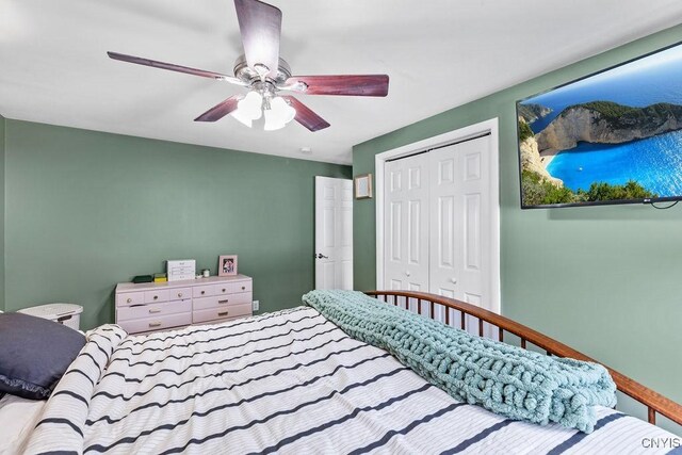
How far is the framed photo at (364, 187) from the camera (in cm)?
338.1
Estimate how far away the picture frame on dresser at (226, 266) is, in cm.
356.6
